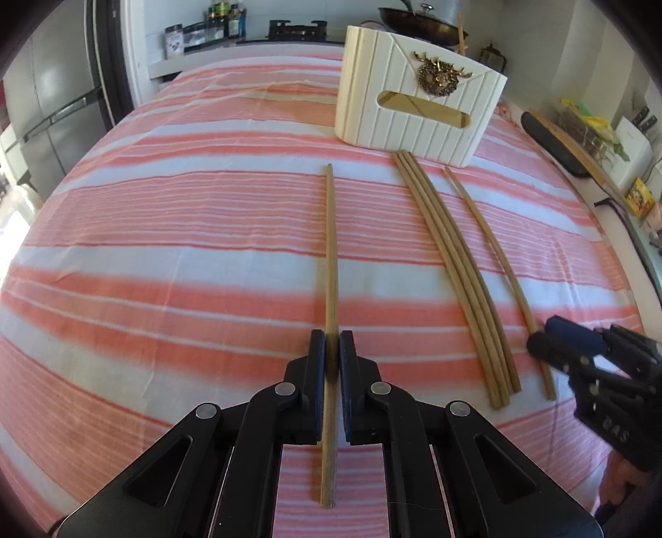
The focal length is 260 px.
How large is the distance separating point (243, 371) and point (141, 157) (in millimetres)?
253

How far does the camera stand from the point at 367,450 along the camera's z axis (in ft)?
0.32

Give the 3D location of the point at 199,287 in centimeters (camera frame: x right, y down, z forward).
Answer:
(-7.4, 0.8, 13.4)

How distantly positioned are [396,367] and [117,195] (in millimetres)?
267

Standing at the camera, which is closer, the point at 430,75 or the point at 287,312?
the point at 287,312

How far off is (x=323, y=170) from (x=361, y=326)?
13.5cm

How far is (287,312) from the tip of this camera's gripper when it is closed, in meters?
0.03

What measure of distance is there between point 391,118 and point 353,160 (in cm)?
5.8

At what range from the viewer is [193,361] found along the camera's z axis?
111 mm

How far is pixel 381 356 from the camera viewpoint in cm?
12.4

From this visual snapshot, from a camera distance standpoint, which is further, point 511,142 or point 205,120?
point 511,142

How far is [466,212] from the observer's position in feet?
0.64

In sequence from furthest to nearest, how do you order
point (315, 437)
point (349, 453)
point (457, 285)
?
point (457, 285) → point (349, 453) → point (315, 437)

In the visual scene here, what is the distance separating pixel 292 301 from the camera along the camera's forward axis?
0.14 metres

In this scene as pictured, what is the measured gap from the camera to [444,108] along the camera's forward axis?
0.609 ft

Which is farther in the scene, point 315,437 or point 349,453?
point 349,453

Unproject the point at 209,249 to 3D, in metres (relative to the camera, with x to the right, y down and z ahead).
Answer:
(-0.075, -0.016, 0.148)

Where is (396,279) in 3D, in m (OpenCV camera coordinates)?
(0.041, 0.003, 0.151)

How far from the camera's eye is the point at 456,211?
0.20 metres

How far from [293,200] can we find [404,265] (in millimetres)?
90

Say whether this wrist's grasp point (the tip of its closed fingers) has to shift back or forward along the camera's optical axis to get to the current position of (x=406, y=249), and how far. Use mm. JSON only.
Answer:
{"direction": "forward", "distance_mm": 34}

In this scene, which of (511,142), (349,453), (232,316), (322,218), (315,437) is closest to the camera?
(315,437)

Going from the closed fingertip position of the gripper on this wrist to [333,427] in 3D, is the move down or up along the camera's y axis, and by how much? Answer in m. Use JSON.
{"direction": "down", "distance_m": 0.035}

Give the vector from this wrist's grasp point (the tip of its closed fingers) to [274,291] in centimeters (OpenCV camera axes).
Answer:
(-3.0, -2.5, 0.7)

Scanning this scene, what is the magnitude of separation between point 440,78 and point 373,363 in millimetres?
229

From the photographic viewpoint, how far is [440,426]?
6.3 centimetres

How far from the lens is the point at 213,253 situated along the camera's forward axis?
0.15m
